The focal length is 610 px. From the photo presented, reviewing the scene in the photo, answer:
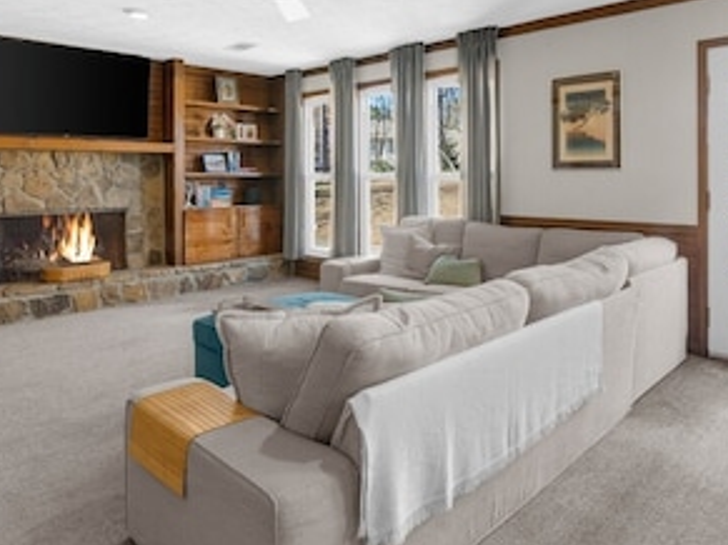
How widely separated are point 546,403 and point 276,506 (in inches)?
49.9

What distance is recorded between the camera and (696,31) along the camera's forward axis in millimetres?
3827

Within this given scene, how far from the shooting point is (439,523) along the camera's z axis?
6.78ft

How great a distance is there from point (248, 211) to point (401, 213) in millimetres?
2338

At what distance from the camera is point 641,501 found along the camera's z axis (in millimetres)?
2464

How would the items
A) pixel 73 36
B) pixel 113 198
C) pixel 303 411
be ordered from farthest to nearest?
pixel 113 198
pixel 73 36
pixel 303 411

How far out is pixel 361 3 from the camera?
4404 millimetres

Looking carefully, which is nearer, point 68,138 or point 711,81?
point 711,81

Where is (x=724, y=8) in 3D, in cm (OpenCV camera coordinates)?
(247, -180, 366)

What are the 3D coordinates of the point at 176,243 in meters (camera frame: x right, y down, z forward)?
(-2.02, -0.39, 7.19)

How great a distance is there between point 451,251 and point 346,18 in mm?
2176

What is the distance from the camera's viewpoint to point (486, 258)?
5037 millimetres

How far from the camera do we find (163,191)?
23.9 feet

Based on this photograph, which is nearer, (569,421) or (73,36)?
(569,421)

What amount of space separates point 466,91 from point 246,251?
367 cm

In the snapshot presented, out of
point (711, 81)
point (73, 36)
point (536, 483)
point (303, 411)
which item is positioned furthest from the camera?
point (73, 36)

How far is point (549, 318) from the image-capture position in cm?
253

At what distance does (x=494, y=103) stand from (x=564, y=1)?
1.17 metres

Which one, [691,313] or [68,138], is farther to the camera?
[68,138]

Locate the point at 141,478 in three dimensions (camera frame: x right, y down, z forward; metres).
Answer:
(-0.70, 0.65, 2.25)

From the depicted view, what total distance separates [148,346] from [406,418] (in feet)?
12.0

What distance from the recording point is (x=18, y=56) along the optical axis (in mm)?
5965

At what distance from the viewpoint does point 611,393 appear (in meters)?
3.05
